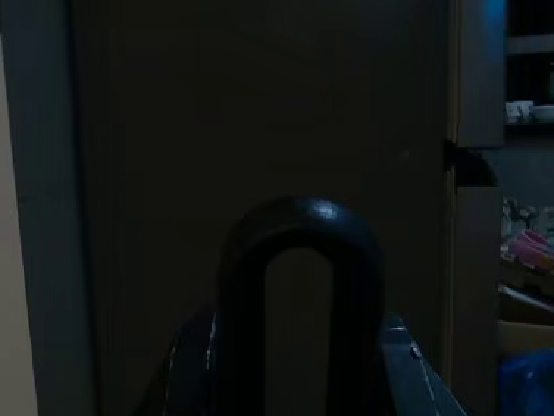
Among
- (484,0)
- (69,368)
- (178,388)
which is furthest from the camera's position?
(69,368)

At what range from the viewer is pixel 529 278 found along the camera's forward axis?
5.366 feet

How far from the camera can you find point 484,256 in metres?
0.676

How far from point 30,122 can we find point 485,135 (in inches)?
21.32

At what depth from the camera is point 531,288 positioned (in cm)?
163.8

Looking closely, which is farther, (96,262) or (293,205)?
(96,262)

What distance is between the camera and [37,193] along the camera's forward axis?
73.3 cm

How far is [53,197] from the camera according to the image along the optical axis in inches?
29.91

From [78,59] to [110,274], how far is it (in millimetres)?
299

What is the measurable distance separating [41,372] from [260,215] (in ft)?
2.422

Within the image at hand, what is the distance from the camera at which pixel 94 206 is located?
0.801 metres

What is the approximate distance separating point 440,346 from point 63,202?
506 mm

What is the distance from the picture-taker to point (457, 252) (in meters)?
0.679

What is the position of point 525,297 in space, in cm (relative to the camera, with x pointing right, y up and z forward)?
(64.4, -23.2, 161.3)

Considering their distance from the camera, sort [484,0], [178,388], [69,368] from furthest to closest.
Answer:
1. [69,368]
2. [484,0]
3. [178,388]

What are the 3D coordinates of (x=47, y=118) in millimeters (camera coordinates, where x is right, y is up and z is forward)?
(-303, 119, 758)

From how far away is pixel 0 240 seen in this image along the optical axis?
27.61 inches

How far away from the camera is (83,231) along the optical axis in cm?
80.8

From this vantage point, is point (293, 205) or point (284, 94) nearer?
point (293, 205)

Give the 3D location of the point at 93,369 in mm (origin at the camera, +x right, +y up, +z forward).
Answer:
(-259, -228, 823)

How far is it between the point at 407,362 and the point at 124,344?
76.9cm

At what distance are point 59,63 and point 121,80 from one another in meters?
0.090
